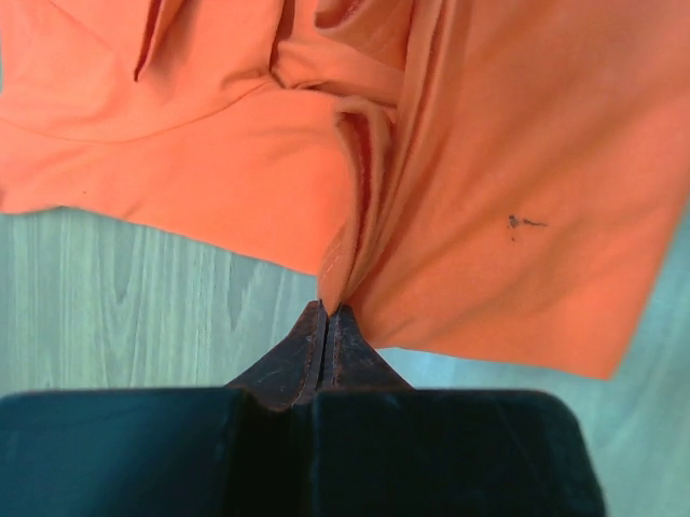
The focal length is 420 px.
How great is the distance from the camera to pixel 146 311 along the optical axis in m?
0.30

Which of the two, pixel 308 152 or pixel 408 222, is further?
pixel 308 152

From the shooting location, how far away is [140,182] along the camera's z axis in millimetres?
264

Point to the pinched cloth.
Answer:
(356, 248)

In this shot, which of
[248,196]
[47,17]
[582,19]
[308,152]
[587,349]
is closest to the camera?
[582,19]

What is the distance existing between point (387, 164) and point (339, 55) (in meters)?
0.07

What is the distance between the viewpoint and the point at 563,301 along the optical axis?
193 mm

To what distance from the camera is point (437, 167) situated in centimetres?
18.5

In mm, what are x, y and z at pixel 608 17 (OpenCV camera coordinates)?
(105, -100, 169)

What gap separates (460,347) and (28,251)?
32.8 centimetres

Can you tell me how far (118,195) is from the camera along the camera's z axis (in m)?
0.27

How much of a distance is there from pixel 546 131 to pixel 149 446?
0.19m

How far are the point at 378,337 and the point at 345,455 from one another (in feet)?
0.55

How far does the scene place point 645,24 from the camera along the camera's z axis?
0.548ft

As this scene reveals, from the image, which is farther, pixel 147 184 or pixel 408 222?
pixel 147 184

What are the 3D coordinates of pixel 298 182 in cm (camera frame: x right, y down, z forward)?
(-2.7, -4.5, 23.1)

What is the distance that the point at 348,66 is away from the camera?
7.90 inches

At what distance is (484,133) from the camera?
0.593 feet
